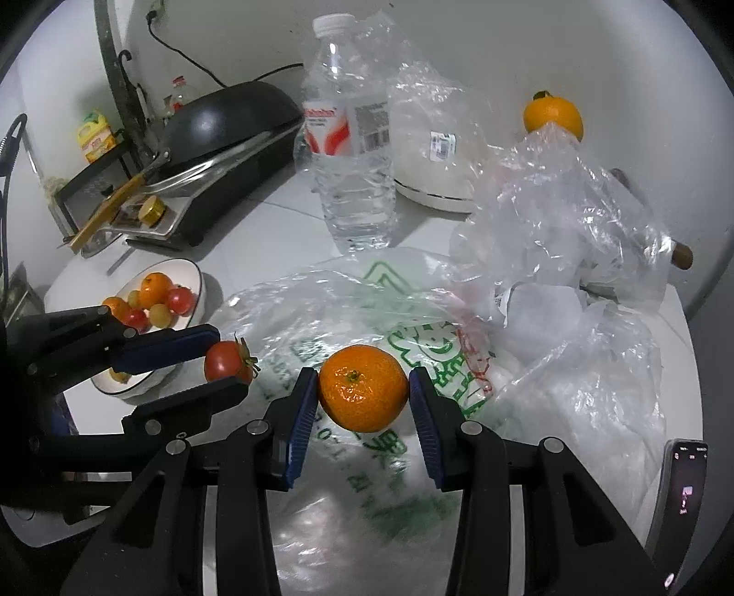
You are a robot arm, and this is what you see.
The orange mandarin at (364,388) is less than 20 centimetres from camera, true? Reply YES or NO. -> YES.
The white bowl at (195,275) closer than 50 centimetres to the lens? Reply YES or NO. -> YES.
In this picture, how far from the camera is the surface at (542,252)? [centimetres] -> 14.0
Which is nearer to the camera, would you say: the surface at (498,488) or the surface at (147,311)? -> surface at (498,488)
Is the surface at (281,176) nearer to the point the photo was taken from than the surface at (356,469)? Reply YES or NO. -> NO.
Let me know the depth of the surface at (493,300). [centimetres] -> 14.0
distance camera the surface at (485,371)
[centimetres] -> 16.6
